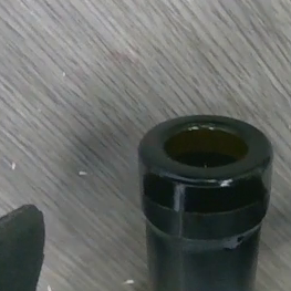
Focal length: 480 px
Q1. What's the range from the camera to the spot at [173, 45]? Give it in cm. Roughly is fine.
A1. Looks like 13cm.

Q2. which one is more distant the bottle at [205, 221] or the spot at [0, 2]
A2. The spot at [0, 2] is deeper.

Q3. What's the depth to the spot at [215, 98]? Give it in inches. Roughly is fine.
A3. That's 5in.

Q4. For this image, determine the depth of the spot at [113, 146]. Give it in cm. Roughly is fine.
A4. Depth: 15cm.

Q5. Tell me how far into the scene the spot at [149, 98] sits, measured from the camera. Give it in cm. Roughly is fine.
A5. Approximately 14cm.

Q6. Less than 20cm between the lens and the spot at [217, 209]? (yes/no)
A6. Yes

